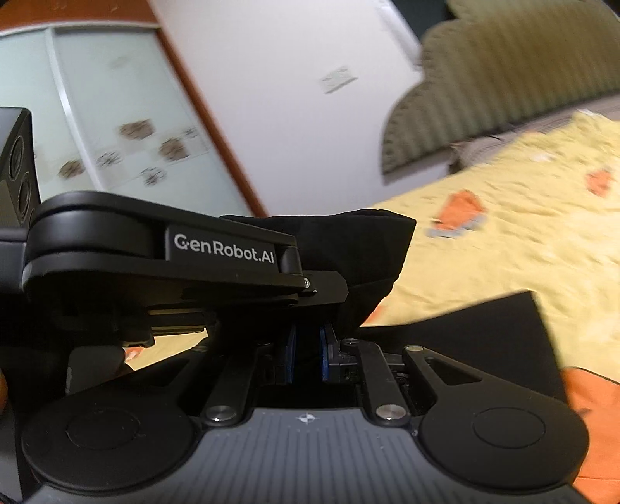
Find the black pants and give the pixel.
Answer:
(364,256)

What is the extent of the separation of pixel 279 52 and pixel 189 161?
758 millimetres

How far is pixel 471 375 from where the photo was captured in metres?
0.069

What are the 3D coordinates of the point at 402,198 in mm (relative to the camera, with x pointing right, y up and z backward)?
(239, 160, -699)

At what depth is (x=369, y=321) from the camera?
0.994ft

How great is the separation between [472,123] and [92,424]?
1.423 meters

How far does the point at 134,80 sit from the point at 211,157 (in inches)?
26.90

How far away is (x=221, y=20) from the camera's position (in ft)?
3.950

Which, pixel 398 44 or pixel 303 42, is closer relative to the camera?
pixel 398 44

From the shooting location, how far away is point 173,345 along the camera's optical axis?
552 mm

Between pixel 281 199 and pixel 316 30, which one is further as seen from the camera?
pixel 281 199

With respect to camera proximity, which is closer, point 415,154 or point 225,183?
point 415,154

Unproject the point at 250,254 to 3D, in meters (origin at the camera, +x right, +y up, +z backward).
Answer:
(-0.016, 0.002, -0.078)

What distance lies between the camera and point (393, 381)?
0.227 ft

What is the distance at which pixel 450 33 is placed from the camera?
2.839ft

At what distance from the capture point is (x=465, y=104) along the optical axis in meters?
1.010

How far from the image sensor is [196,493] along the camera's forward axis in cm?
3.3

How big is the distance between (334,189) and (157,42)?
156.7cm
